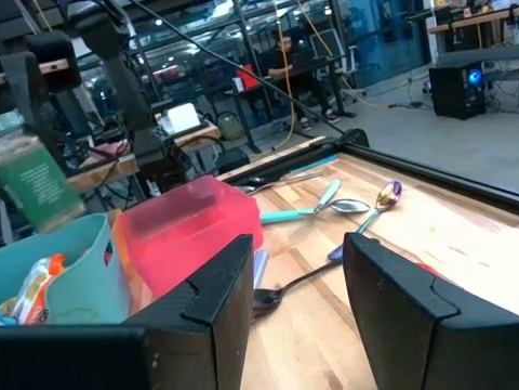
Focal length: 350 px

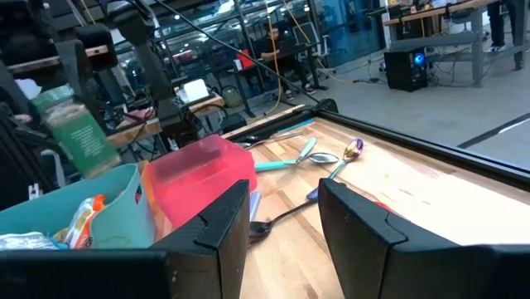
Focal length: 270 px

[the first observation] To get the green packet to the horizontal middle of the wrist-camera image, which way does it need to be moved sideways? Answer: Right
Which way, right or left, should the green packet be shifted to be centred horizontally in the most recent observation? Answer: Right
